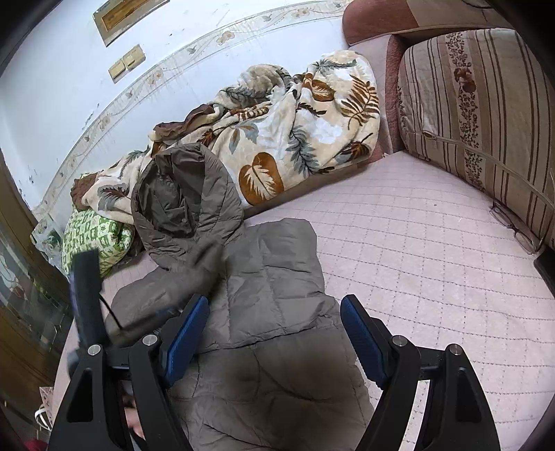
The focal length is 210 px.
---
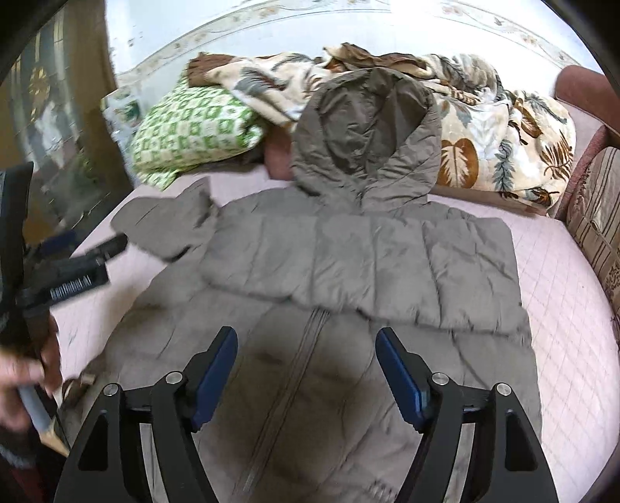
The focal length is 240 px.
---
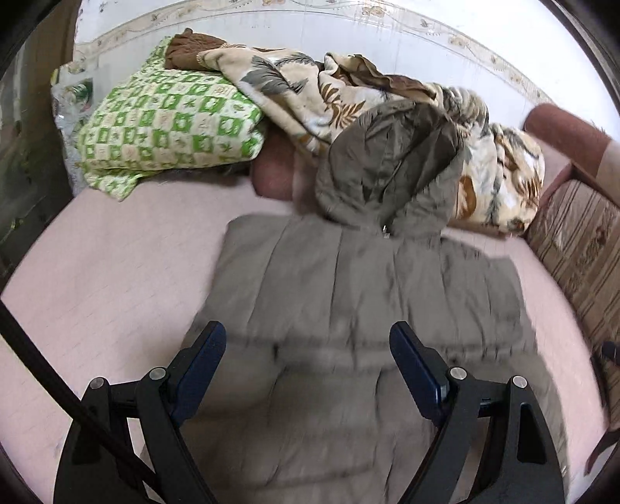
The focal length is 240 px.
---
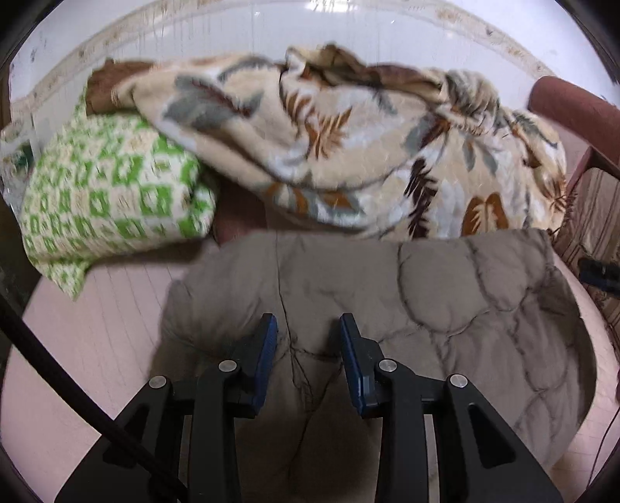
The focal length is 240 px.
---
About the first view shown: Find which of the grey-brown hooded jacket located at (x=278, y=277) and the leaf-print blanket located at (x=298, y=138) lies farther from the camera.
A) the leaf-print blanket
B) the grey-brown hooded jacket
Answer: A)
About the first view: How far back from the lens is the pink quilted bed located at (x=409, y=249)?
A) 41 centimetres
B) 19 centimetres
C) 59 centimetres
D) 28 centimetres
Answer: D)
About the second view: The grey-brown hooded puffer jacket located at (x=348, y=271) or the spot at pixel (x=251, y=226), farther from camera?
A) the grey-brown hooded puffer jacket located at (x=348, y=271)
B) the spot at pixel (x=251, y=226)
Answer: B)
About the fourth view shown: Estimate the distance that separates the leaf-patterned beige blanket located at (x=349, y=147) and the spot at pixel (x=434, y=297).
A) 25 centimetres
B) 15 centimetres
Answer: A)
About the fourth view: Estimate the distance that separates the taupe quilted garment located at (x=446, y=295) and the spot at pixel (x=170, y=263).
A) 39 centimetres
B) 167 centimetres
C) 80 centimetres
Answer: A)
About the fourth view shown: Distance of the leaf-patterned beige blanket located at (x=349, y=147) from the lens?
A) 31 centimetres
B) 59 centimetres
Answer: A)
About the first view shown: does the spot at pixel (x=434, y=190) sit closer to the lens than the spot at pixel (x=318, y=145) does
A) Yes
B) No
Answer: A)
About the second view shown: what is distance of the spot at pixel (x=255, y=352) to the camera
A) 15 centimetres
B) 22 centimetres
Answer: B)
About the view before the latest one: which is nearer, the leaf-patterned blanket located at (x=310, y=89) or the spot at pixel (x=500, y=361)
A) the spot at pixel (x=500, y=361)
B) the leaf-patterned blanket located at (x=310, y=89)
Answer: A)
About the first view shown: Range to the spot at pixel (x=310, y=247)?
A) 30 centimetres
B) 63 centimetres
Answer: A)
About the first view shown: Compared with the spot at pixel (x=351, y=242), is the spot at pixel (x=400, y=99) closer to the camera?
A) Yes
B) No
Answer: B)
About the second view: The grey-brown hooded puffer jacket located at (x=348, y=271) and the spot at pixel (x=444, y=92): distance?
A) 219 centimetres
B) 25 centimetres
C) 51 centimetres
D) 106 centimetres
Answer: C)
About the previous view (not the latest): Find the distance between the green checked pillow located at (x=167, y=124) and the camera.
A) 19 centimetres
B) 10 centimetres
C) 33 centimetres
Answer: C)
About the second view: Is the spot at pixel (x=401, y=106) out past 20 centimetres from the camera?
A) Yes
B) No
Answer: A)
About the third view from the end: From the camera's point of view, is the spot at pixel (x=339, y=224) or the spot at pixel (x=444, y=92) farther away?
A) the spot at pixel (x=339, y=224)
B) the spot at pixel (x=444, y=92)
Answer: B)
